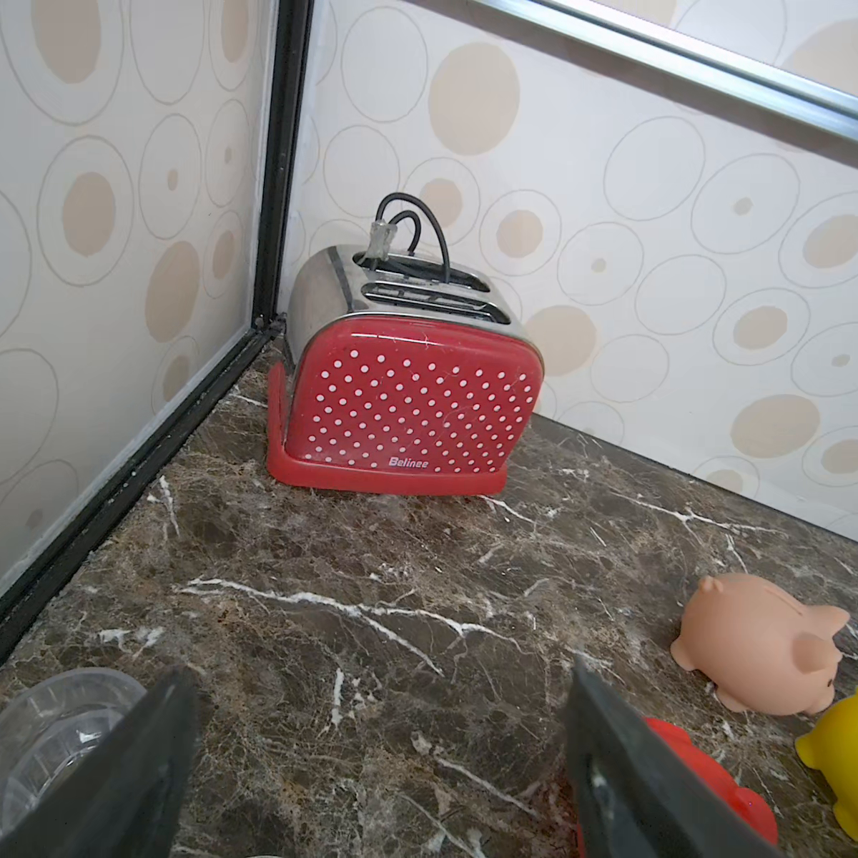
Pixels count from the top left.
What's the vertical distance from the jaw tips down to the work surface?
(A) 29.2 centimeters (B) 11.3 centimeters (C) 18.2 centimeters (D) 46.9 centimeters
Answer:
A
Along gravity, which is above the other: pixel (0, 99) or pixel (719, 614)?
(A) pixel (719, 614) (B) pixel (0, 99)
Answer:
B
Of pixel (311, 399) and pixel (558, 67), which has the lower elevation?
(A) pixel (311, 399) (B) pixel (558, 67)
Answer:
A
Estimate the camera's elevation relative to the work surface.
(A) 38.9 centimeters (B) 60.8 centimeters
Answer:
A
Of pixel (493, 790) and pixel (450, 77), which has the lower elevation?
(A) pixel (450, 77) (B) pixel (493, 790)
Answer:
B
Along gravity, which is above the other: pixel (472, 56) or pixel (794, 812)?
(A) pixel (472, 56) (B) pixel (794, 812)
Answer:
A
